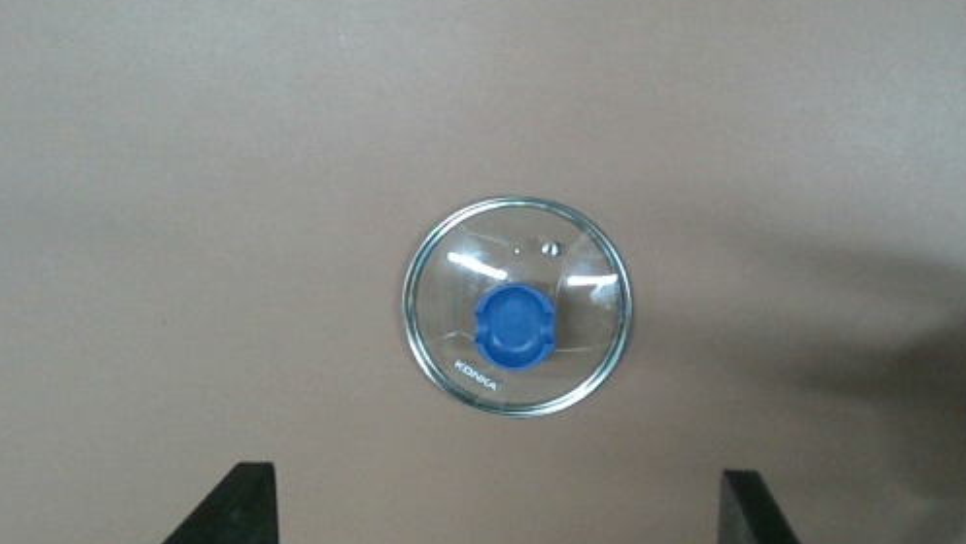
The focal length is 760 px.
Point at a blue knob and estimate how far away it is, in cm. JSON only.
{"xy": [512, 315], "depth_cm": 51.4}
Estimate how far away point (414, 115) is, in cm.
55.5
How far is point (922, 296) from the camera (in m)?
0.58
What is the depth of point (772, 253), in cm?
57.4
